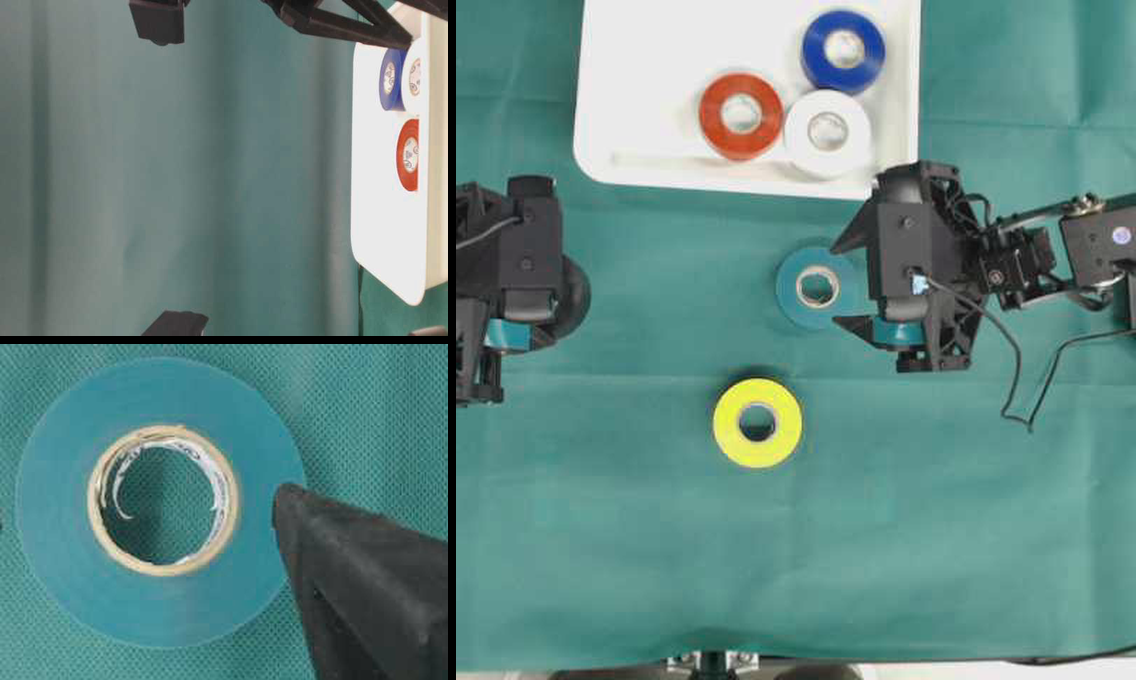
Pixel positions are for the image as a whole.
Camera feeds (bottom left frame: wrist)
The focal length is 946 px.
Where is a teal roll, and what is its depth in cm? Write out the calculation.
Location: (160, 593)
Endpoints: (130, 642), (182, 360)
Span in pixels = √((182 - 130)² + (642 - 360)²) = 287 px
Physical span ≈ 7.0 cm
Distance = focal length · physical span / span in pixels = 946 · 7.0 / 287 = 23.1 cm
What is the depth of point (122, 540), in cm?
24.2
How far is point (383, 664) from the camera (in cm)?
10.5
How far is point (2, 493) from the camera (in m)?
0.244
